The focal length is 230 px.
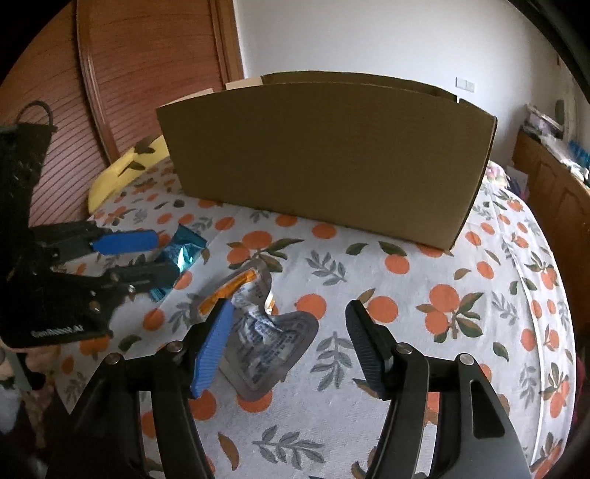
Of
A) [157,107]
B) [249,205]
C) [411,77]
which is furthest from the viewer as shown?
[411,77]

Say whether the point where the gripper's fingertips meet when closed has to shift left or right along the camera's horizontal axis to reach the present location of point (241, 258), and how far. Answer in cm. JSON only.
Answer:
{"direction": "left", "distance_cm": 4.0}

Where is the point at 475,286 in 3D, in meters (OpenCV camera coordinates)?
(0.153, 0.034, 0.138)

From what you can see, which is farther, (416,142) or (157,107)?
(157,107)

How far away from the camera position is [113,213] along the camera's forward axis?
27.2 centimetres

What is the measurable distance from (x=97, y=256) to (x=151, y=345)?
16.7 cm

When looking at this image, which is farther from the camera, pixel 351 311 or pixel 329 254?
pixel 329 254

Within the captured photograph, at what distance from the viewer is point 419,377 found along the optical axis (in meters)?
0.06

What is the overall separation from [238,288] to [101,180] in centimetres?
62.6

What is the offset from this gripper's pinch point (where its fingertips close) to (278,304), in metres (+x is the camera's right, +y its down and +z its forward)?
(-0.008, 0.005, 0.022)

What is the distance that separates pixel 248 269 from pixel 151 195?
0.24 meters

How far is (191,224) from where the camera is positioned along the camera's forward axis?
0.737 ft

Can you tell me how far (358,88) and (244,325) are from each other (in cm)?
16.0

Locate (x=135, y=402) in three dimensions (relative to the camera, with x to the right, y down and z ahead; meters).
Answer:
(-0.053, 0.054, 0.050)

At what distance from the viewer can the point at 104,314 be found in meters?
0.08

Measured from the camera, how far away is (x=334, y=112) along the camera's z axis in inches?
5.10

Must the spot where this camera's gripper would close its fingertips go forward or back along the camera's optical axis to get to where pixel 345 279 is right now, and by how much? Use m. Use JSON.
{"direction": "forward", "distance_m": 0.032}

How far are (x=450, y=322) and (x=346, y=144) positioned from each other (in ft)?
0.48

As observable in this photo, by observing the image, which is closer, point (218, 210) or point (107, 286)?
point (107, 286)

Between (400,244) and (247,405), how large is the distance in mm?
169

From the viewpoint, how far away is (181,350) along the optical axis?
0.07m

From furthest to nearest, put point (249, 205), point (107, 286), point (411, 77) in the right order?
point (411, 77)
point (249, 205)
point (107, 286)

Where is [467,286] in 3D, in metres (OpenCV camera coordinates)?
(0.144, 0.034, 0.139)

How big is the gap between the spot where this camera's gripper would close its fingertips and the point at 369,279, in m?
0.07

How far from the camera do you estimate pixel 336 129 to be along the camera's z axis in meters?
0.14

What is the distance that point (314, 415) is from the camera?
0.10 m

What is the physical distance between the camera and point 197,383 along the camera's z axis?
0.06 meters
